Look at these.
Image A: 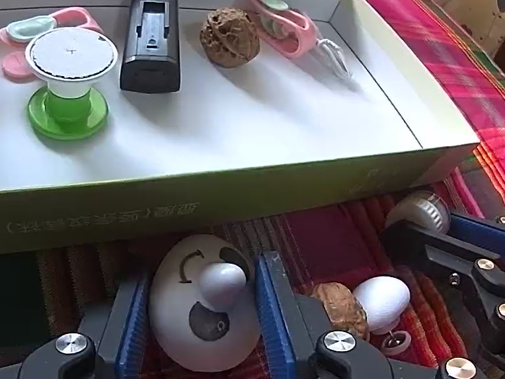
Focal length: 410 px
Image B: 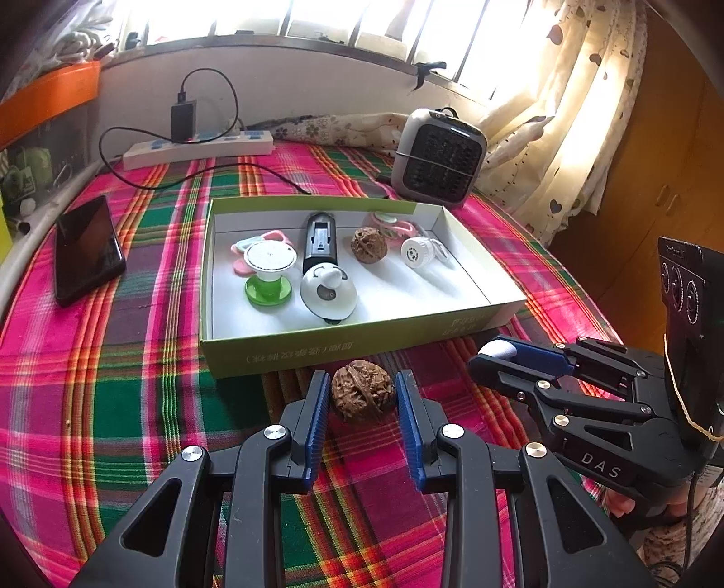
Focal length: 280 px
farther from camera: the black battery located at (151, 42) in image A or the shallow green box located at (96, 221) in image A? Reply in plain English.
Of the black battery located at (151, 42) in image A and the shallow green box located at (96, 221) in image A, the one sitting further away is the black battery.
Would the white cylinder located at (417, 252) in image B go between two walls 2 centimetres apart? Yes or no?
no
